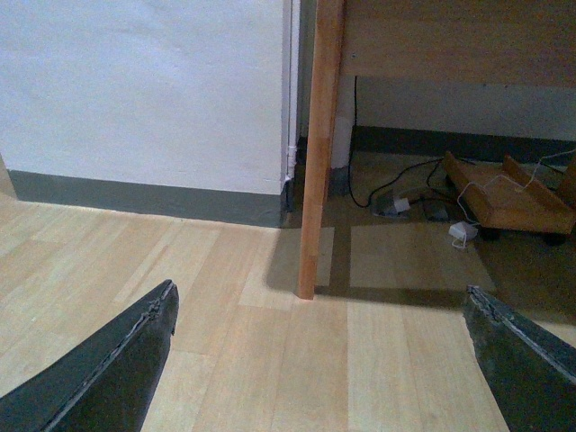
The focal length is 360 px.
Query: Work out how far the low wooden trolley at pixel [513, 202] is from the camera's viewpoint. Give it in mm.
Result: about 1029 millimeters
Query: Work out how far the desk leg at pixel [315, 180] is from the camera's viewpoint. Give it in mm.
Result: about 675 millimeters
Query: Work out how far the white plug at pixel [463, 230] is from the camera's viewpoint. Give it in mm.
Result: about 1031 millimeters
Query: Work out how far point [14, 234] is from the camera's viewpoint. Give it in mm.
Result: about 1009 millimeters
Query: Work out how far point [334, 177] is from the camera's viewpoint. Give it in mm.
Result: about 1213 millimeters
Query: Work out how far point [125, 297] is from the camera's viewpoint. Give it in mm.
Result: about 823 millimeters
